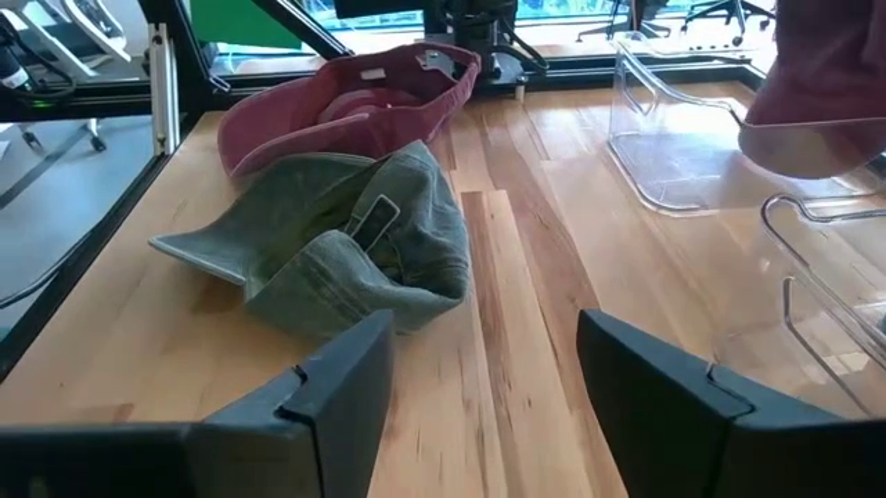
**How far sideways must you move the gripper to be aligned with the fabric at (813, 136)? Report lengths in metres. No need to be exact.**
0.28 m right

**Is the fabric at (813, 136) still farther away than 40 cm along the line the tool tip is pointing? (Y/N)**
N

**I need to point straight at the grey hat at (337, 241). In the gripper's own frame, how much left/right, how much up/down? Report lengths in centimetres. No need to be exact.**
8 cm left / 3 cm down

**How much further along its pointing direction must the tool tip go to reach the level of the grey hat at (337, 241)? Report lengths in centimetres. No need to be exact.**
roughly 15 cm

